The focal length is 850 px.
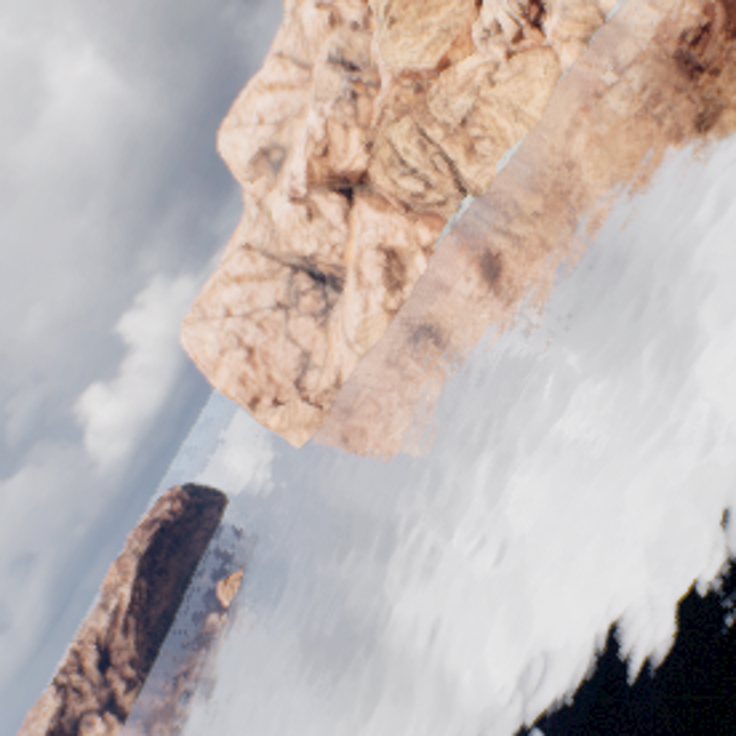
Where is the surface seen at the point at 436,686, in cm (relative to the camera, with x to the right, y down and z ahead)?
(498, 2209, 5857)

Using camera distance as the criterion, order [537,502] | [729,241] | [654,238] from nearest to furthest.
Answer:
[729,241]
[537,502]
[654,238]

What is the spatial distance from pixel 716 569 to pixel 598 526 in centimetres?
1152

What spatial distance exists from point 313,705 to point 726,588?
166 ft

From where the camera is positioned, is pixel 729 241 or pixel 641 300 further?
pixel 641 300

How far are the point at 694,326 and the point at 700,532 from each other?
15.6 meters

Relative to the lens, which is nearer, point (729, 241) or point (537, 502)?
point (729, 241)

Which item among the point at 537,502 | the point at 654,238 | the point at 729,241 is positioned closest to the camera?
the point at 729,241

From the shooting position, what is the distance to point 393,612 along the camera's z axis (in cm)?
7247

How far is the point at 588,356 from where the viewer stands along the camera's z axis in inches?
2504

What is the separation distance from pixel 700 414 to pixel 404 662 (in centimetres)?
3179

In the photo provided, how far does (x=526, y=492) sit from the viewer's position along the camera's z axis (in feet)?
201

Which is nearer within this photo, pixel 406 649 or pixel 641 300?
pixel 641 300

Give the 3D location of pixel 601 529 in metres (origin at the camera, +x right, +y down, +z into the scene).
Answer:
(14.11, 9.64, 49.64)

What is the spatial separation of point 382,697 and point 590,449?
1027 inches

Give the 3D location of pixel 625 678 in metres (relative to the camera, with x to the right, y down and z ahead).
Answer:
(12.83, 15.33, 40.80)

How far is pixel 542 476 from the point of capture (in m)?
60.2

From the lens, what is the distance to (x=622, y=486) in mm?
49879

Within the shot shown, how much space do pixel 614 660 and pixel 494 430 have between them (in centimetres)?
3210

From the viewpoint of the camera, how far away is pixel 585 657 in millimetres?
44665

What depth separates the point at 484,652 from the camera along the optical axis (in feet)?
180

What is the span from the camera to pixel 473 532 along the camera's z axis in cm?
6613

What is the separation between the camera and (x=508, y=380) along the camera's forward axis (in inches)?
3005
